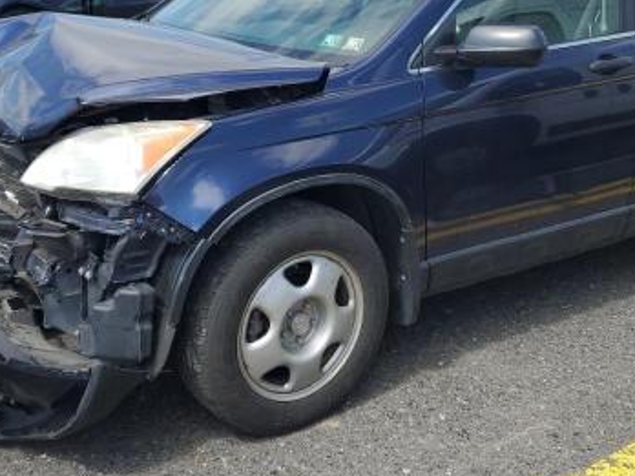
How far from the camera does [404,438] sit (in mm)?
3305

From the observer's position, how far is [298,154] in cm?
304

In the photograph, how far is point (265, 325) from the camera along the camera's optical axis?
10.3 ft

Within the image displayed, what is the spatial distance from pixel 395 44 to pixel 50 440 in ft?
5.72

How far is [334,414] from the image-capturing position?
136 inches

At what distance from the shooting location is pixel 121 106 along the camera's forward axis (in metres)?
2.88

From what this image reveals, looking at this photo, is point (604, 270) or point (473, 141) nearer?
point (473, 141)

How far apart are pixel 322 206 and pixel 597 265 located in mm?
2254

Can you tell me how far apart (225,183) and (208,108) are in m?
0.26

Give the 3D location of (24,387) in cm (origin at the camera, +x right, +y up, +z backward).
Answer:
(-87, -44, -285)

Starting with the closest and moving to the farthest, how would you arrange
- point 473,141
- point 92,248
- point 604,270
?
point 92,248 → point 473,141 → point 604,270

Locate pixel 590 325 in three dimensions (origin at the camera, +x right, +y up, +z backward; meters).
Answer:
(1.20, -0.38, -4.21)

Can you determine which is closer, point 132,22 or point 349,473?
point 349,473

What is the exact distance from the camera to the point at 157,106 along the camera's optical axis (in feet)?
9.57

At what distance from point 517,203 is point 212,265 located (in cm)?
136

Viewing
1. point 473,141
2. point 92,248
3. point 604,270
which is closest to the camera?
point 92,248

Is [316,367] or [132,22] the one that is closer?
[316,367]

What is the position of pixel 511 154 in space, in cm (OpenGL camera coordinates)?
(74, 32, -363)

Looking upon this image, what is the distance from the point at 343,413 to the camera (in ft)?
11.3

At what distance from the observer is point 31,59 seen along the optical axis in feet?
10.7

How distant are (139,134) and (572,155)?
1859mm

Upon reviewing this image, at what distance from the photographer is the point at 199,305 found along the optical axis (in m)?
2.96

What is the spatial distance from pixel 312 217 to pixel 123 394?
2.67 ft
